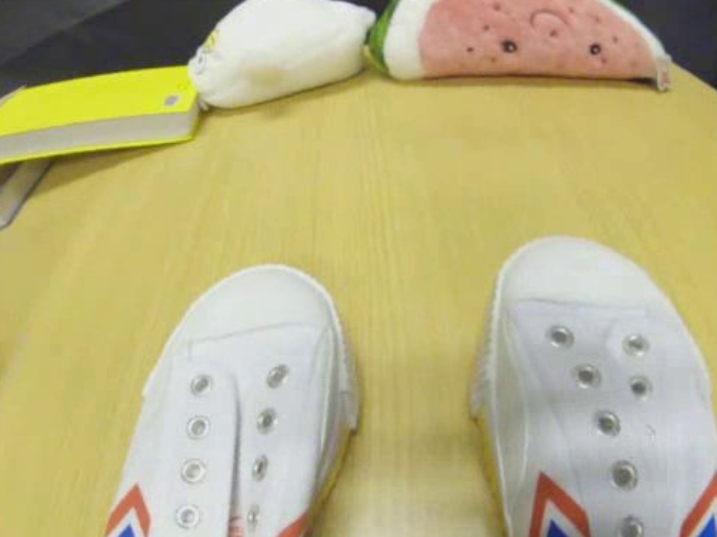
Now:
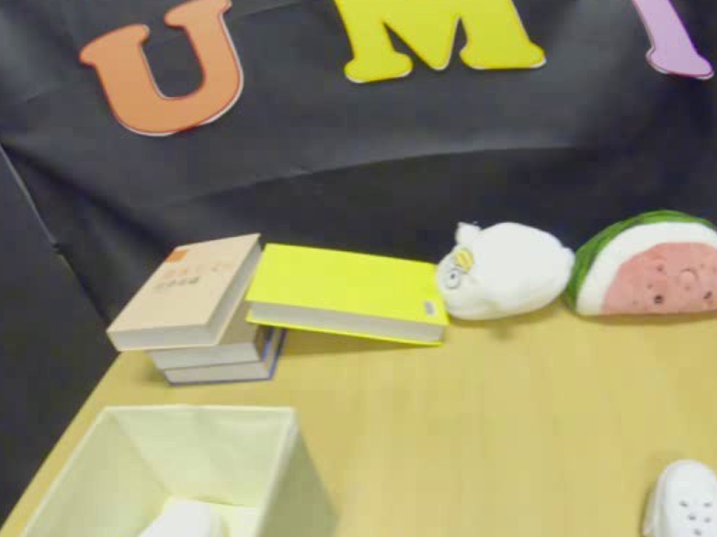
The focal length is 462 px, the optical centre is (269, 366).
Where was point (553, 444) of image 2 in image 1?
[303, 229]
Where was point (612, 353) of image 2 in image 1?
[445, 114]
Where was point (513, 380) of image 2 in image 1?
[268, 158]
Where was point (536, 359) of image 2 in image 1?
[314, 130]
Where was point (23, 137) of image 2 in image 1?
out of view
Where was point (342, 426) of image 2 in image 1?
[43, 260]
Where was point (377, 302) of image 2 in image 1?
[104, 110]
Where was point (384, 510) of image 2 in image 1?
[40, 359]
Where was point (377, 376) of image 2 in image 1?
[105, 194]
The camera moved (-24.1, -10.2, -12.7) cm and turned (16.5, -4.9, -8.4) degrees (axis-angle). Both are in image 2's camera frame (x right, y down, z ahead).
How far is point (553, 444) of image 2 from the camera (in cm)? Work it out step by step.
In image 1: (303, 229)
Lens distortion: too large to triangulate
Depth: about 40.2 cm
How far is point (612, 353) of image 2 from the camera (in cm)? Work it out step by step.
In image 1: (445, 114)
Lens distortion: too large to triangulate
Depth: about 46.9 cm
